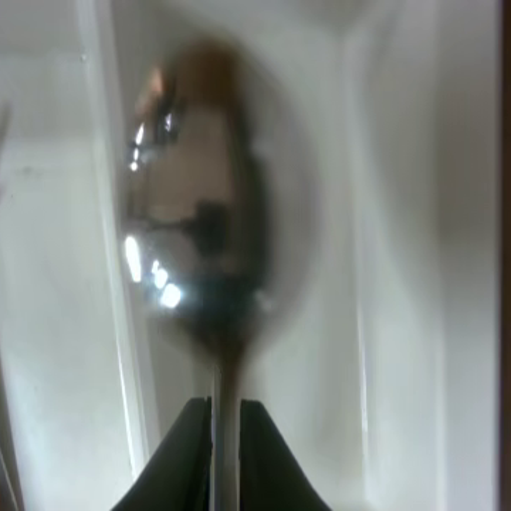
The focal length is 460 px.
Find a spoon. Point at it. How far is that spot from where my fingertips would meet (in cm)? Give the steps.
Where the fingertips would meet: at (220, 423), depth ≈ 9.5 cm
Spoon: at (195, 222), depth ≈ 18.3 cm
Ahead = object depth - fingertip depth = 18.3 - 9.5 = 8.8 cm
Right of the fingertips ≈ -1.0 cm
Down from the fingertips ≈ -4.7 cm
Distance = √(ahead² + right² + down²) = √(8.8² + (-1.0)² + (-4.7)²) = 10.0 cm
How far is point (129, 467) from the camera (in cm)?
19.7
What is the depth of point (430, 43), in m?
0.175
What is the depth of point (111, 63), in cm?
17.4
